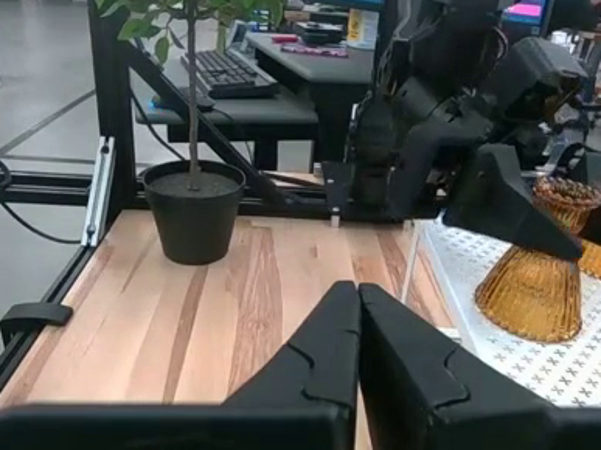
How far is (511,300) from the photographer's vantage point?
31.8cm

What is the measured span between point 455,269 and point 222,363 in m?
0.229

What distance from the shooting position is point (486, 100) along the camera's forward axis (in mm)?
331

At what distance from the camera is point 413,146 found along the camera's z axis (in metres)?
0.308

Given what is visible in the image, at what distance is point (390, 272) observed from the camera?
62.4 centimetres

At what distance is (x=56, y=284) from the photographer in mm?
555

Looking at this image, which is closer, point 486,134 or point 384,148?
point 486,134

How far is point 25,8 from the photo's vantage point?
19.181 ft

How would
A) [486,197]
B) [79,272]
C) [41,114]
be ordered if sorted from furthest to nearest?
[41,114] → [79,272] → [486,197]

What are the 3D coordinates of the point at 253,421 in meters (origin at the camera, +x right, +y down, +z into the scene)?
(-0.003, 0.013, 0.035)

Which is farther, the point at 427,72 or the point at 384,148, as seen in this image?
the point at 384,148

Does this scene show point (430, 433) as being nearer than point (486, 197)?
Yes

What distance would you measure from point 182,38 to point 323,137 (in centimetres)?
52.7

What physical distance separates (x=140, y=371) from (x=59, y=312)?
0.387 feet

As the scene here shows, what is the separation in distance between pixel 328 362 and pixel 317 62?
1129mm

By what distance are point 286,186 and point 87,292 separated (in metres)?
0.347

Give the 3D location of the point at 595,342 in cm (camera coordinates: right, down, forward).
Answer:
(18.4, 7.3, 30.9)

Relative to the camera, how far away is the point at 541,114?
0.333 metres

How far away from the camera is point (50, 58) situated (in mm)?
5196

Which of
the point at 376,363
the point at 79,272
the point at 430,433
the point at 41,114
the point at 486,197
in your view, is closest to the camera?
the point at 430,433

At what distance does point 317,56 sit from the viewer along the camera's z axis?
1.184 meters

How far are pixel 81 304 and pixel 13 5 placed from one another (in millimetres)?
6717

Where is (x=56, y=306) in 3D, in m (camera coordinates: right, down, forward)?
(-0.245, 0.082, 0.508)
